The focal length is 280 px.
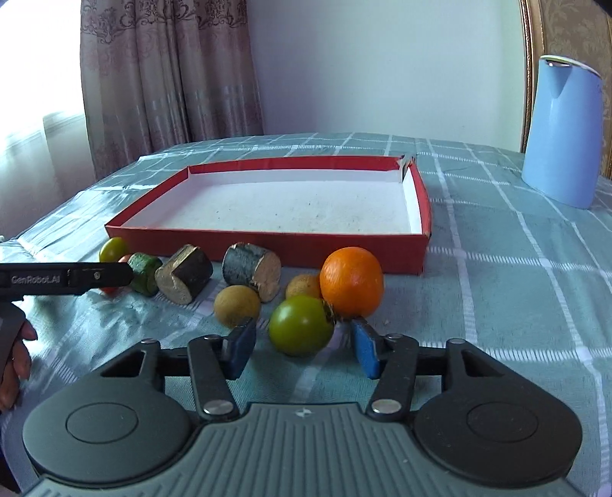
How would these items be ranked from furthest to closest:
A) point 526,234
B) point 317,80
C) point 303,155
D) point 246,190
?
1. point 317,80
2. point 303,155
3. point 246,190
4. point 526,234

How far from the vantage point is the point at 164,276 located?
18.8cm

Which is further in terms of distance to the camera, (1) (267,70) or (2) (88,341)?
(1) (267,70)

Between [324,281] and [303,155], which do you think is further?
[303,155]

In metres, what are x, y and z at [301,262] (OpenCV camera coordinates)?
(-0.001, 0.006, 0.217)

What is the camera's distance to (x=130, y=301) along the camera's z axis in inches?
7.99

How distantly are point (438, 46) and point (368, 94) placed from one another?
0.370m

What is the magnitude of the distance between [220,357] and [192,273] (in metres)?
0.120

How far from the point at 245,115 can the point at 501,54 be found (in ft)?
3.964

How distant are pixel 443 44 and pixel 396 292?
1.054 meters

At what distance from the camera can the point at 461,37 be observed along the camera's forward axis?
0.676 metres

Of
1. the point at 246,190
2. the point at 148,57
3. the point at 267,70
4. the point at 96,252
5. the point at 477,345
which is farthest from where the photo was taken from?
the point at 267,70

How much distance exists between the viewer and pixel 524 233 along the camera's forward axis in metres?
0.234

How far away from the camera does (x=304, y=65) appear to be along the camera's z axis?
108.4 cm

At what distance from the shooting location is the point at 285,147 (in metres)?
0.546

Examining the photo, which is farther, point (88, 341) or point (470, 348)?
point (88, 341)

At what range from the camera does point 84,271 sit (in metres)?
0.150

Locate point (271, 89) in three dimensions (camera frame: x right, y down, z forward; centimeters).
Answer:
(-15.5, -81.7, 124.1)

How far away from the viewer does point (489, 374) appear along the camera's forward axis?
0.066m

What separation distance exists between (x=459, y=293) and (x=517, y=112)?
983 mm

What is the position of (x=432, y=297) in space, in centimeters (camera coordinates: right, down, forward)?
(8.9, 2.9, 18.2)

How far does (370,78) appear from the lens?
0.973 metres

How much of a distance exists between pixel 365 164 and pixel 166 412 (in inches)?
13.70
